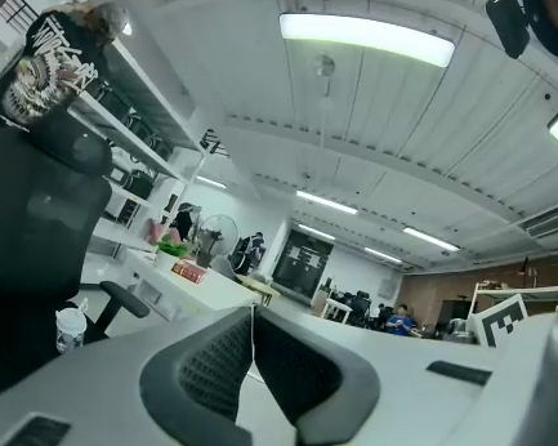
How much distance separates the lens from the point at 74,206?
1.719 feet

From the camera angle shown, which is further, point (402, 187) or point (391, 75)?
point (402, 187)

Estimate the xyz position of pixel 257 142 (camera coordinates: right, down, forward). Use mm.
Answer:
(-395, -1534, 3506)

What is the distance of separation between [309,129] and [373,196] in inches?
78.90

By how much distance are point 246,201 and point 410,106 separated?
4.492m

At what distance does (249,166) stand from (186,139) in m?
2.656

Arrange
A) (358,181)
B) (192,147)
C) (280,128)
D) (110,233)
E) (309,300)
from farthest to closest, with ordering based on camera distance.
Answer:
1. (309,300)
2. (358,181)
3. (280,128)
4. (192,147)
5. (110,233)

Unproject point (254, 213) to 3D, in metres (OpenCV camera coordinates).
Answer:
(-0.680, -0.270, 5.410)

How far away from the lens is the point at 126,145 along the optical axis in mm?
1471

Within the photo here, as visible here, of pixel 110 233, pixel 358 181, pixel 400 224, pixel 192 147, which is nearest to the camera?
pixel 110 233

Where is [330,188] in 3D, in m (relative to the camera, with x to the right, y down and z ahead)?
(1.139, -0.739, 4.229)

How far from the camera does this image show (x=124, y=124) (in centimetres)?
121.3

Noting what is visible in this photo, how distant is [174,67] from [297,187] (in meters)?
3.659

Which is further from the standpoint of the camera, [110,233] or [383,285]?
[383,285]

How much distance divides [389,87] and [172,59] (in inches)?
101.20

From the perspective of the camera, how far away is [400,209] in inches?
150.85

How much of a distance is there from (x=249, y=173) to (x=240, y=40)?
325.8 cm

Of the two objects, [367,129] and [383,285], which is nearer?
[367,129]

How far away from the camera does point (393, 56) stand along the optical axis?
1.269m

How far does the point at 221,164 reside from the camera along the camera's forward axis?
5406 millimetres

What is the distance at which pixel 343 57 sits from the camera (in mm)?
1482

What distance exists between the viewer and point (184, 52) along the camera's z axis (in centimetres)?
176.7

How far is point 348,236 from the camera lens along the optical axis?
5664 mm
